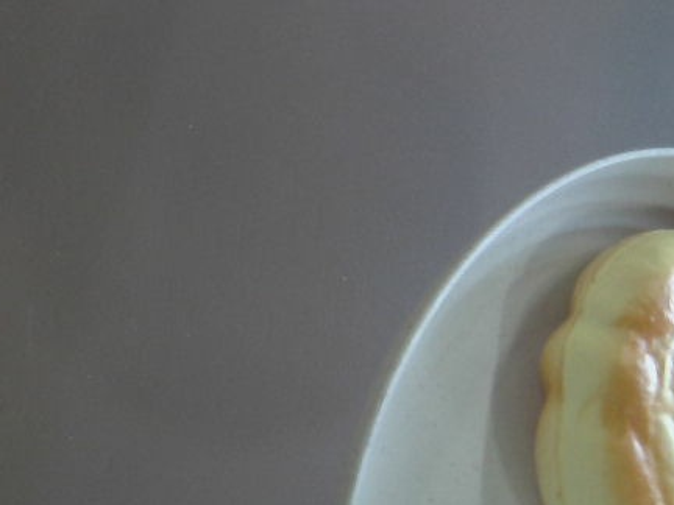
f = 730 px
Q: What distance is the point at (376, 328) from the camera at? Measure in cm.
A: Approximately 35.1 centimeters.
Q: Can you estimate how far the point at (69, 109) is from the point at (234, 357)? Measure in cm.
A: It's about 12.8 centimeters.
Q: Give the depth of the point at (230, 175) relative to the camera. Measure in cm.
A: The camera is 31.9 centimeters from the point at (230, 175).
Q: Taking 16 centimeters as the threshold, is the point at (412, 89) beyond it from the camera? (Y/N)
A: Y
